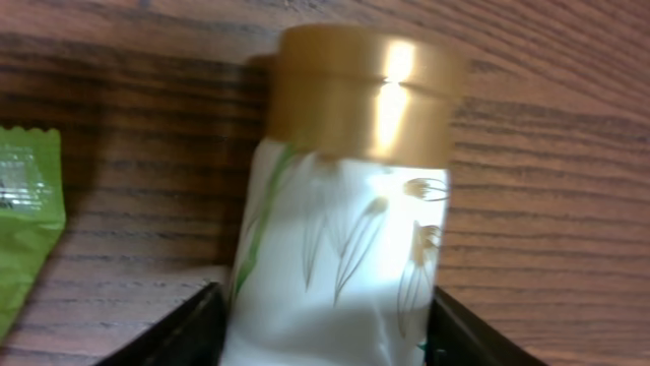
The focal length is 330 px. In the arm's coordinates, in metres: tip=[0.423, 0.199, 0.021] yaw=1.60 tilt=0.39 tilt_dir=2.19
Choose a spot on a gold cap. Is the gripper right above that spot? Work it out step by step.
Gold cap: at (369, 82)
Going straight down, the gripper lands at: (321, 302)
Offset right in the picture ≈ 0.007 m
Offset up in the picture ≈ 0.060 m
Picture right, in the arm's axes = (cos(yaw), sin(yaw)) = (cos(1.60), sin(1.60)) = (-0.029, 1.000)
Picture up, in the arm's axes = (-sin(yaw), cos(yaw)) = (-1.000, -0.029)
Move = offset right × picture right + offset up × picture up = 0.007 × (-0.029, 1.000) + 0.060 × (-1.000, -0.029) = (-0.060, 0.005) m
Target = tip + move = (0.423, 0.199) + (-0.060, 0.005) = (0.363, 0.204) m
Length of the move = √((-0.060)² + 0.005²) = 0.060 m
Lined up (within 0.02 m)? 0.060 ≥ 0.02, so no
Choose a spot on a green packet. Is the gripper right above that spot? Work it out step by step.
Green packet: at (33, 212)
Going straight down, the gripper lands at: (321, 302)
Offset right in the picture ≈ -0.070 m
Offset up in the picture ≈ 0.029 m
Picture right, in the arm's axes = (cos(yaw), sin(yaw)) = (cos(1.60), sin(1.60)) = (-0.029, 1.000)
Picture up, in the arm's axes = (-sin(yaw), cos(yaw)) = (-1.000, -0.029)
Move = offset right × picture right + offset up × picture up = -0.070 × (-0.029, 1.000) + 0.029 × (-1.000, -0.029) = (-0.027, -0.071) m
Target = tip + move = (0.423, 0.199) + (-0.027, -0.071) = (0.396, 0.128) m
Length of the move = √((-0.027)² + (-0.071)²) = 0.076 m
Lined up (within 0.02 m)? 0.076 ≥ 0.02, so no
